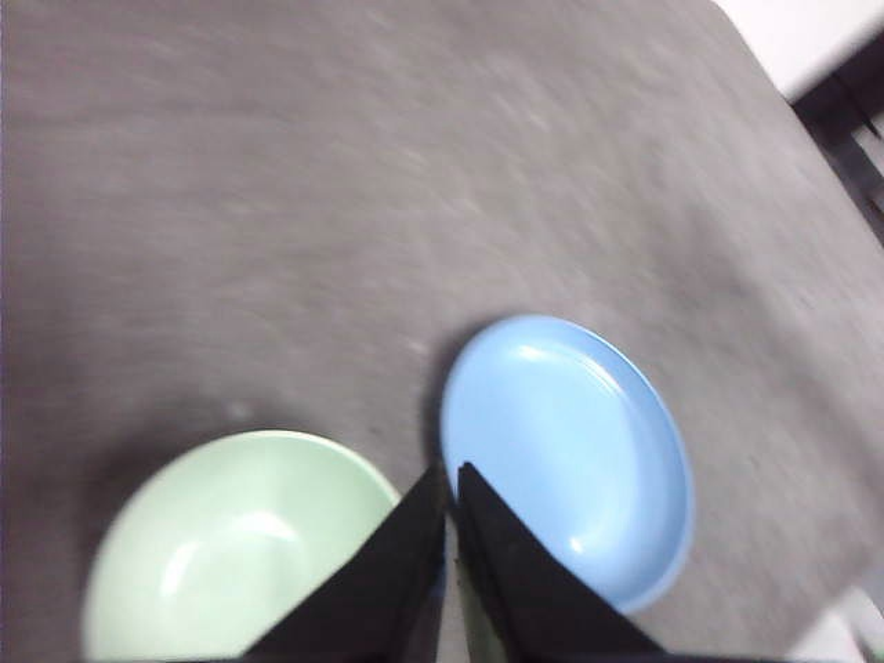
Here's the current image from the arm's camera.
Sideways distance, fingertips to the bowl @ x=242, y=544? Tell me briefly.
Looks like 0.107 m to the left.
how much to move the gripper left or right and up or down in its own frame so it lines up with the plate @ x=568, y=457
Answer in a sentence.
Move the gripper 0.079 m to the right and 0.162 m down.
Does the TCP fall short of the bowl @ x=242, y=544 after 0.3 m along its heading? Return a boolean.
False
